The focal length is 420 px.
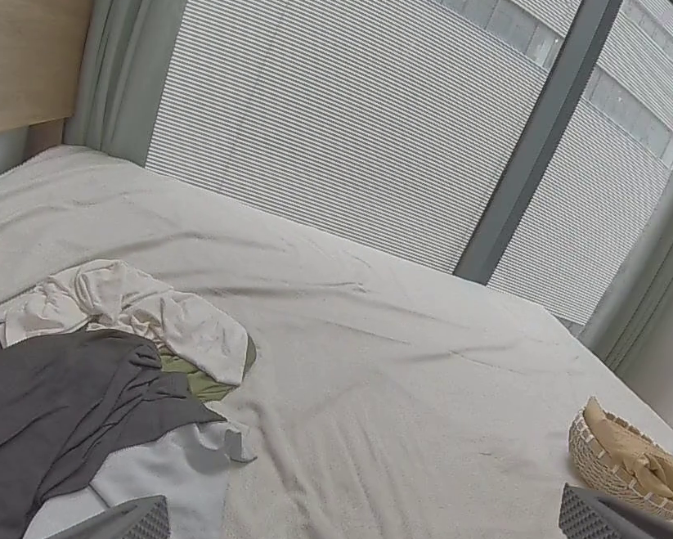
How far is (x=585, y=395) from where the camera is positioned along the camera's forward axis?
1.00 metres

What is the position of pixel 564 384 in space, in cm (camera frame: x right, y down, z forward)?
(60.3, 30.3, 100.8)

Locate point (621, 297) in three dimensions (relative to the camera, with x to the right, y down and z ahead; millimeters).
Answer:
(1344, 122, 1750)

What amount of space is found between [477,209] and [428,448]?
1326 mm

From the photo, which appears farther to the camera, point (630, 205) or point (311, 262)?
point (630, 205)

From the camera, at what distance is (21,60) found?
2.609 ft

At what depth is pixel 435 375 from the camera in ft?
2.62

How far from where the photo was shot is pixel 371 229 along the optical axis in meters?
1.65

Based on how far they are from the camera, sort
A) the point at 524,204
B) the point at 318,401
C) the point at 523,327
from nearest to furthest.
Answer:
the point at 318,401 → the point at 523,327 → the point at 524,204

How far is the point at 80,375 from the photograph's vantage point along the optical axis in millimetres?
394

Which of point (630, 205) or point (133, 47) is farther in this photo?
point (630, 205)

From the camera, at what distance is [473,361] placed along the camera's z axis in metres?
0.93

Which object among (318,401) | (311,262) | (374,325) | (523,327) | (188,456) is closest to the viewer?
(188,456)

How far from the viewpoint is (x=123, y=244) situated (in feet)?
2.53

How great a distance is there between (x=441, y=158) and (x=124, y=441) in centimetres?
150.2

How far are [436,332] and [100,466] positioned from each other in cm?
79.8

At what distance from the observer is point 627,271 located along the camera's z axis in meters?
1.74

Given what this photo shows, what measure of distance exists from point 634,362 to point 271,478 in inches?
85.47

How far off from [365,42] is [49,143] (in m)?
1.09

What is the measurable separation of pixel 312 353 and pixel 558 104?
56.25 inches

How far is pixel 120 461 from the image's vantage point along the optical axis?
0.35m

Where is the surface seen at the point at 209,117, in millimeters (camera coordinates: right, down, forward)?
(-435, -521, 1384)

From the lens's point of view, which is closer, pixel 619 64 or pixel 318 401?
pixel 318 401
